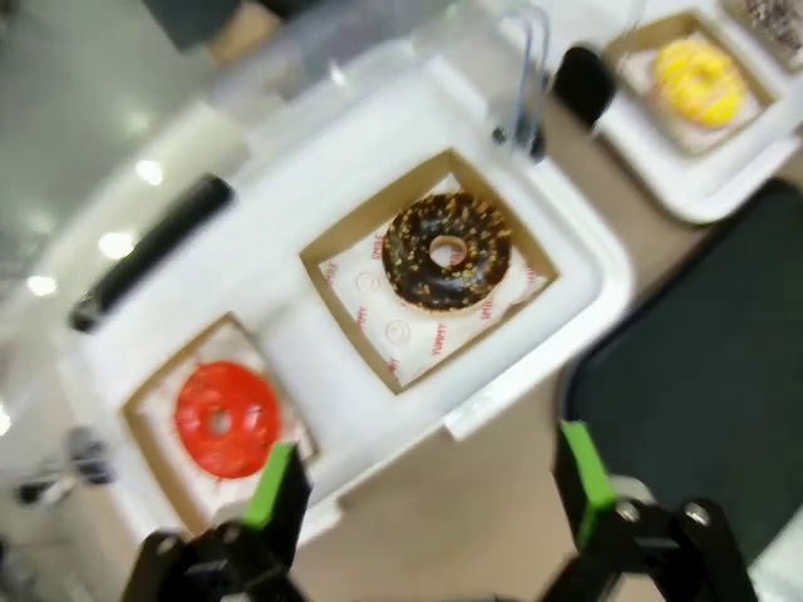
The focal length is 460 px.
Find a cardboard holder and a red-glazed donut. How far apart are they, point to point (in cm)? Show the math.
Cardboard holder: pixel (417, 182), depth: about 33.8 cm
Red-glazed donut: pixel (227, 417), depth: about 31.7 cm
Offset across the image: about 22.7 cm
Depth offset = 33.8 - 31.7 = 2.1 cm
Distance = sqrt(offset across the image^2 + depth offset^2) = sqrt(22.7^2 + 2.1^2) = 22.8 cm
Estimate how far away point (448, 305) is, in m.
0.31
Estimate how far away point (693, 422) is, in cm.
29.9
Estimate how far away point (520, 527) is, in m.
0.31
